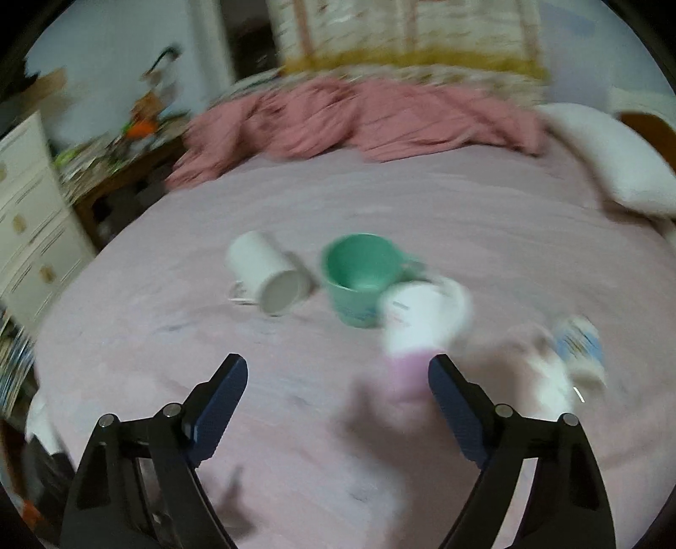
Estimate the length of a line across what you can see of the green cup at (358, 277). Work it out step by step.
Actual size ≈ 10.3 cm
Opposite edges: (333, 306), (390, 241)
Size in pixels = √((390 - 333)² + (306 - 241)²) = 86 px
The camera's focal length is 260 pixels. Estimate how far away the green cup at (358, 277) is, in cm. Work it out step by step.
Depth = focal length · actual size / size in pixels = 260 · 10.3 / 86 = 31.1 cm
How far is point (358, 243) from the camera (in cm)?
31.7
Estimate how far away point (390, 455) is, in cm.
19.9
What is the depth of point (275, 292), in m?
0.33
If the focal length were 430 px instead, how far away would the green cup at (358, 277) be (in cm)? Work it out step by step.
Depth = focal length · actual size / size in pixels = 430 · 10.3 / 86 = 51.5 cm
